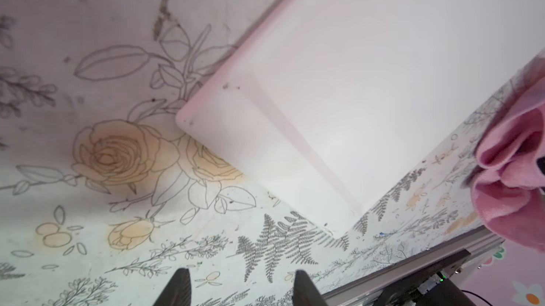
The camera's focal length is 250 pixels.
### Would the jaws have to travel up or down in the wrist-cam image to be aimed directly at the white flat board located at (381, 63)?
Up.

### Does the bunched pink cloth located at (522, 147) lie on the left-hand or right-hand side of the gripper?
Right.

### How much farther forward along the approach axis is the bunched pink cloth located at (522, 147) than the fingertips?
12.7 centimeters.

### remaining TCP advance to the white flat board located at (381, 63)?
5.4 centimeters.

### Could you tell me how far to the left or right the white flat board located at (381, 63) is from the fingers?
6.1 centimeters to the right.

